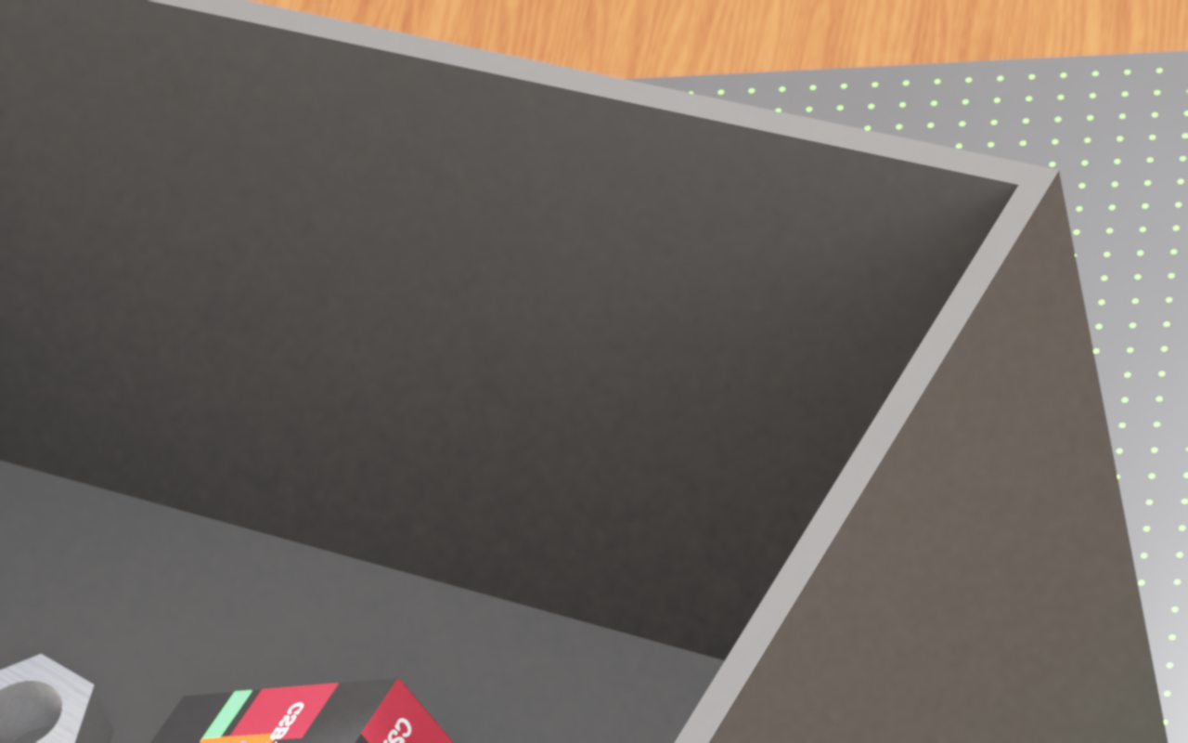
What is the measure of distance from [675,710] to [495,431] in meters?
0.093

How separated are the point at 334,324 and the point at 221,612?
12.1 cm

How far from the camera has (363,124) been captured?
112.9 centimetres

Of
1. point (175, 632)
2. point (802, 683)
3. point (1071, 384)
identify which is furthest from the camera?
point (175, 632)

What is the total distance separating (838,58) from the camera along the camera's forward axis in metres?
2.387

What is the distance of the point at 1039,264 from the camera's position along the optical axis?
1.023m

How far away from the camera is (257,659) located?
1.267 metres

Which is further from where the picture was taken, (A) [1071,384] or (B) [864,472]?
(A) [1071,384]

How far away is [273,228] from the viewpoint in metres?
1.183

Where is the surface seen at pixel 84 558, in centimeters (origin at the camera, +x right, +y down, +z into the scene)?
(-15.0, 5.5, 131.1)

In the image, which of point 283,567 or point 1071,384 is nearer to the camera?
point 1071,384

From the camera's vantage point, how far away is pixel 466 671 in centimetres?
124.7

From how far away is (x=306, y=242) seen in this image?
1.181 m

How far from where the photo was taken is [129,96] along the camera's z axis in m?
1.171

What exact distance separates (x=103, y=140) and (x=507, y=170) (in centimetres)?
13.6

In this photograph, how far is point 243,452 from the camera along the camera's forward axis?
4.182ft

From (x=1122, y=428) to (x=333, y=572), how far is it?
230 mm

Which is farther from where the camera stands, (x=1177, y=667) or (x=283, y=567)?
(x=283, y=567)

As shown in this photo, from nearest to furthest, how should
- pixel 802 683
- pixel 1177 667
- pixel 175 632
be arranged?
pixel 802 683
pixel 1177 667
pixel 175 632

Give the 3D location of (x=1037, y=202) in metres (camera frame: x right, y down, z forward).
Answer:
(0.101, -0.039, 1.015)

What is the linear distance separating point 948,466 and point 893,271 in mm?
79

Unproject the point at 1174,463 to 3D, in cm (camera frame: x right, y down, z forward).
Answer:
(16.3, 2.6, 124.9)

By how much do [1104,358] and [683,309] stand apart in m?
0.206
